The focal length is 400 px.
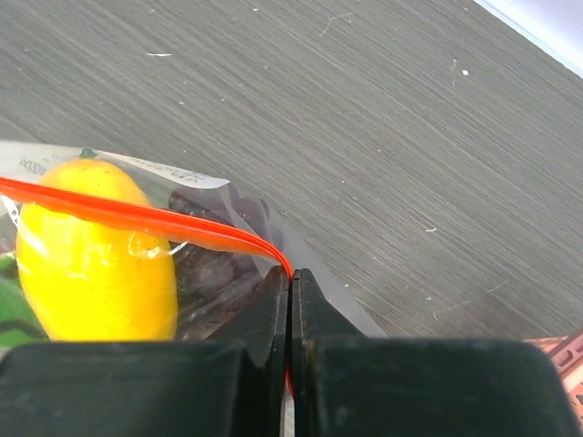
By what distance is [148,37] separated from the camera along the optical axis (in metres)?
0.424

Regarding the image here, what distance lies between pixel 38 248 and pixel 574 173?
0.543 m

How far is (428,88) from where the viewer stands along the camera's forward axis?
1.525 ft

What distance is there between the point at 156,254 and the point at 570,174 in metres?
0.498

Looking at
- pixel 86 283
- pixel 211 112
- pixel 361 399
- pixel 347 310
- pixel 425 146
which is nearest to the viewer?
pixel 361 399

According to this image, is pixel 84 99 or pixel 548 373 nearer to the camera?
pixel 548 373

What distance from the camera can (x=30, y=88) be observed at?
1.278ft

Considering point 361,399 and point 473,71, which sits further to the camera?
point 473,71

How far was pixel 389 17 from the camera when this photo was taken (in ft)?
1.587

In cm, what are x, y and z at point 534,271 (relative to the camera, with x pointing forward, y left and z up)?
(42.3, -26.5, -5.8)

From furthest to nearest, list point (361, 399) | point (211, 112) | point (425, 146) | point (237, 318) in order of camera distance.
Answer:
point (425, 146), point (211, 112), point (237, 318), point (361, 399)

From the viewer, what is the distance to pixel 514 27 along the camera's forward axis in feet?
1.682

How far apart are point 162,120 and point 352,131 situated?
0.655ft

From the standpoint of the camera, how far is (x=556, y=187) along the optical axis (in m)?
0.457

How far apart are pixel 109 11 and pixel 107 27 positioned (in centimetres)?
2.0

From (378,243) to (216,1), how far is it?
326mm

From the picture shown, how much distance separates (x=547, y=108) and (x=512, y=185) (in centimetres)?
12.4

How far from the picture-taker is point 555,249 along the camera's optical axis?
1.426 feet

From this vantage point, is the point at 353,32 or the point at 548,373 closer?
the point at 548,373

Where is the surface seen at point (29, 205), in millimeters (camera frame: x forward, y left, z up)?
(160, 106, 5)

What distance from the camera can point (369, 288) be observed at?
1.278 feet

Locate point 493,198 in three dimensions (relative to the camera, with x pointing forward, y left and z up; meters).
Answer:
(0.439, -0.226, 0.022)

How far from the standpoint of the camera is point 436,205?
0.426 m
